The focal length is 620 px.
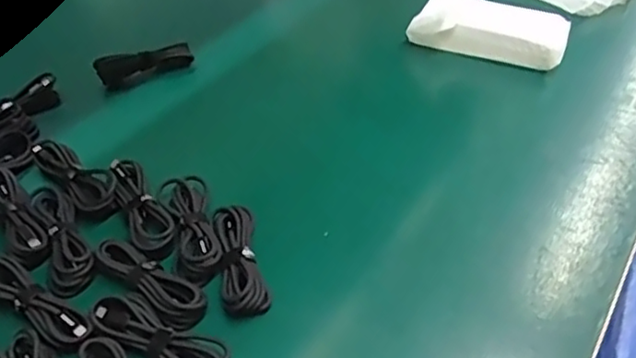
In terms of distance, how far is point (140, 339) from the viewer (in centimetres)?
43.4

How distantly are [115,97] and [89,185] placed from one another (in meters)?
0.169

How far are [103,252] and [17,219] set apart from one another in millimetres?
81

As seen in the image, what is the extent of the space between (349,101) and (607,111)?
0.957ft

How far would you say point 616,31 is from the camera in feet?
2.744

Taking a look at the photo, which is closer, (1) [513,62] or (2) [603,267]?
(2) [603,267]

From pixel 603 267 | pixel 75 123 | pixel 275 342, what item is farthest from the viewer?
pixel 75 123

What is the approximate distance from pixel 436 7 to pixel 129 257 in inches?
18.81

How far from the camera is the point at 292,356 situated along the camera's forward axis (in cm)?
46.1

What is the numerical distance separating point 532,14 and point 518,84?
0.087m

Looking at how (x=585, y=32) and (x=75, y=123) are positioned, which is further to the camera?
(x=585, y=32)

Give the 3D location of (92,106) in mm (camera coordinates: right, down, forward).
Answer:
(-245, -79, 673)

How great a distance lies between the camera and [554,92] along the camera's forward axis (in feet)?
2.412

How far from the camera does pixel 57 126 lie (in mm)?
645

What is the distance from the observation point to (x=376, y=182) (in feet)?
2.032

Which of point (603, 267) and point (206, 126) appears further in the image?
point (206, 126)

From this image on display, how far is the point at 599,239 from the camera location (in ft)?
1.777

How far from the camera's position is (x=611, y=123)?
67.8cm

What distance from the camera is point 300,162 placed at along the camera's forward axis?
0.647 meters

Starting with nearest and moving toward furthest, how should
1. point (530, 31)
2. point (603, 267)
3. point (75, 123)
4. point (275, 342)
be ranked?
point (275, 342), point (603, 267), point (75, 123), point (530, 31)

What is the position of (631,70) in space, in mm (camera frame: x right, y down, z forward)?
(384, -133, 760)

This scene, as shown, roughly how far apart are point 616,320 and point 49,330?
97.6 cm

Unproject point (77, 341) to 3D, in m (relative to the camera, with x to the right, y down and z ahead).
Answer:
(-0.166, 0.112, 0.428)
